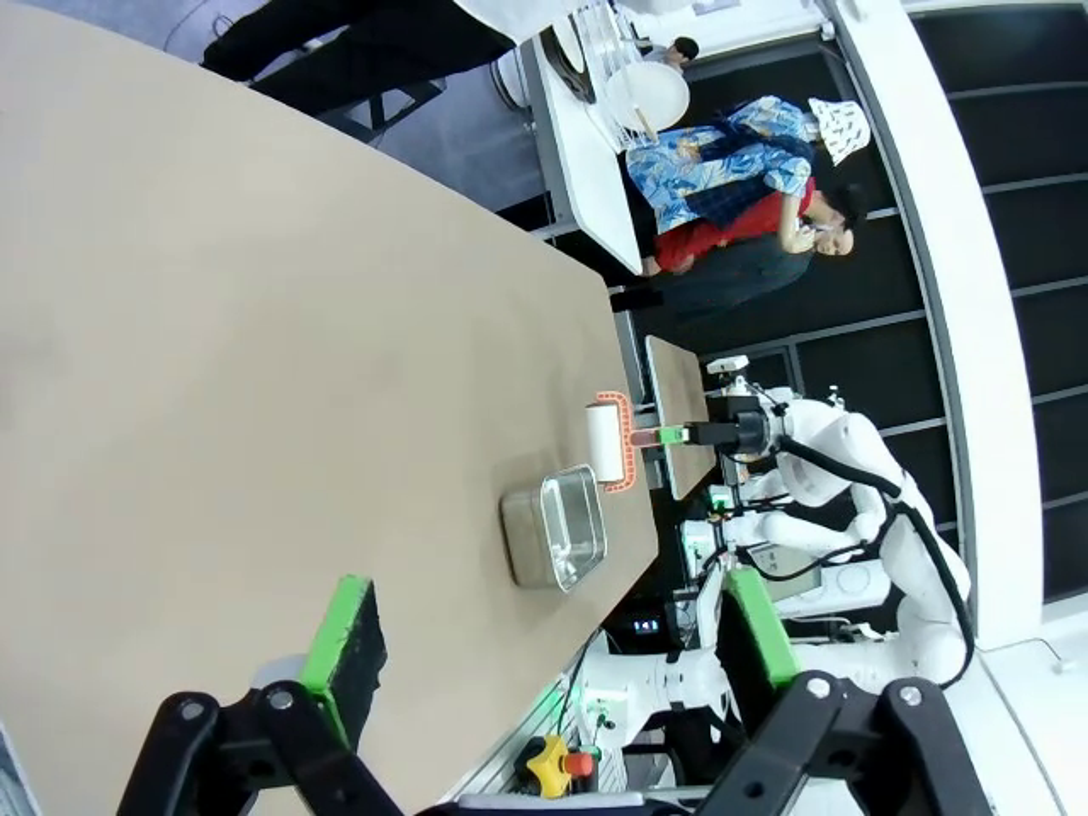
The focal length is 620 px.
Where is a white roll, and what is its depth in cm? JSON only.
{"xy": [606, 434], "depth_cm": 80.5}
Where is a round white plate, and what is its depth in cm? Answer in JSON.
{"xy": [651, 85], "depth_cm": 156.9}
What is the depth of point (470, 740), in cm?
50.9
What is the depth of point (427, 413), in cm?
56.7
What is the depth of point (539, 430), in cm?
80.0
